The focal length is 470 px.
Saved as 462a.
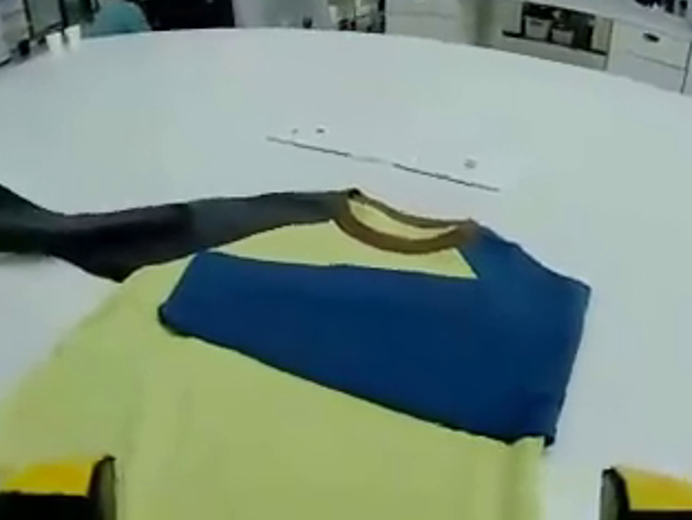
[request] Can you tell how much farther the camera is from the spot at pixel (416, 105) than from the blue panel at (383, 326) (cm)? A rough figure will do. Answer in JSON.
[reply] {"result_cm": 34}
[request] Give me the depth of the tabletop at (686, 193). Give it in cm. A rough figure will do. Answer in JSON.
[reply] {"result_cm": 46}
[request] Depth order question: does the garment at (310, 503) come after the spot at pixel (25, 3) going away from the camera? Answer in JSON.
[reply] {"result": false}
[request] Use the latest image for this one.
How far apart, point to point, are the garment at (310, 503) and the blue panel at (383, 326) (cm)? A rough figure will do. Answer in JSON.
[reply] {"result_cm": 13}
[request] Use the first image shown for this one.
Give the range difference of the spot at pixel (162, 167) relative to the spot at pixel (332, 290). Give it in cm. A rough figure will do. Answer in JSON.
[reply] {"result_cm": 19}
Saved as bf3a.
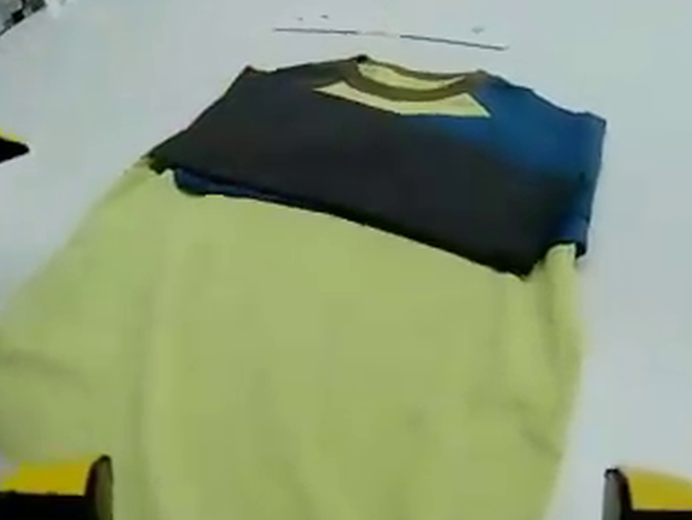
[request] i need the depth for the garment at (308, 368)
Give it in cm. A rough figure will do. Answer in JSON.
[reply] {"result_cm": 22}
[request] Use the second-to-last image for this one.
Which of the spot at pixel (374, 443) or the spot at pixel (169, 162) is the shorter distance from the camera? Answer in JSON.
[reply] {"result": "spot at pixel (374, 443)"}
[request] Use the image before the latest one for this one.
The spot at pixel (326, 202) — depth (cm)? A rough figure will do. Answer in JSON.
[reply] {"result_cm": 45}
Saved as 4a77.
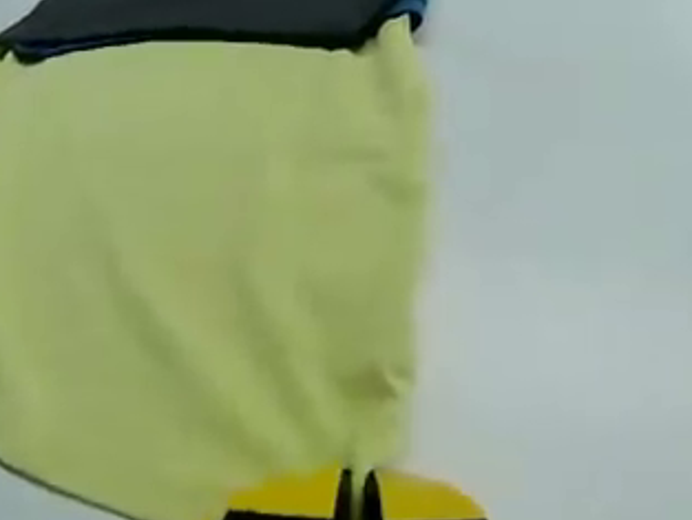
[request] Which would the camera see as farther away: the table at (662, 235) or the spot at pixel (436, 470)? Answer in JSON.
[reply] {"result": "table at (662, 235)"}
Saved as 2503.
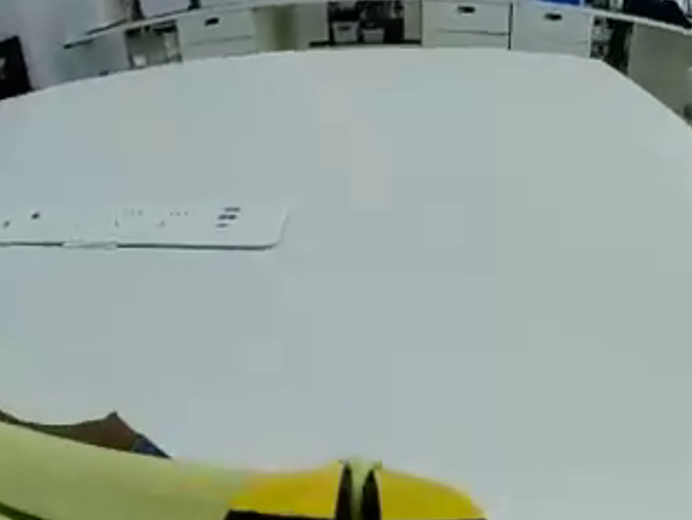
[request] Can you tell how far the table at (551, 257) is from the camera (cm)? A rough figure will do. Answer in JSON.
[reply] {"result_cm": 27}
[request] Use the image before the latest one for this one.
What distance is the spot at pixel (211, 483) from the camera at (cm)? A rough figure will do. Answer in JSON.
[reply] {"result_cm": 12}
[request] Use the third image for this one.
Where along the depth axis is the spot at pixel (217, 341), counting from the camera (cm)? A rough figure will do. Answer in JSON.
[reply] {"result_cm": 14}
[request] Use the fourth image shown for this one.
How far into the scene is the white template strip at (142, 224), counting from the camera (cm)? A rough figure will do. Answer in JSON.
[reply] {"result_cm": 33}
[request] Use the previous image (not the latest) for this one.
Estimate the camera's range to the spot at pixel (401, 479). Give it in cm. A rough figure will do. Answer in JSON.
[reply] {"result_cm": 10}
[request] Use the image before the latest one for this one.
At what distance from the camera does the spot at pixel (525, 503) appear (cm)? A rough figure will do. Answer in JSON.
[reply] {"result_cm": 11}
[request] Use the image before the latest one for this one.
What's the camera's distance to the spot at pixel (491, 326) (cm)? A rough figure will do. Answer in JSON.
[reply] {"result_cm": 14}
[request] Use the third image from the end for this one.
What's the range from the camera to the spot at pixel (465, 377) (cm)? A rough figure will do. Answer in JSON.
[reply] {"result_cm": 21}
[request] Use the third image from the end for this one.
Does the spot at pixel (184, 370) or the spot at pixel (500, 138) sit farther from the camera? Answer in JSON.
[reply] {"result": "spot at pixel (500, 138)"}
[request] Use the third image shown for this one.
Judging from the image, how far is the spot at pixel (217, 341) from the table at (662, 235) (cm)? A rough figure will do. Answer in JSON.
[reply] {"result_cm": 17}
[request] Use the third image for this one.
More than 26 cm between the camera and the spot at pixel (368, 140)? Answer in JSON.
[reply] {"result": false}
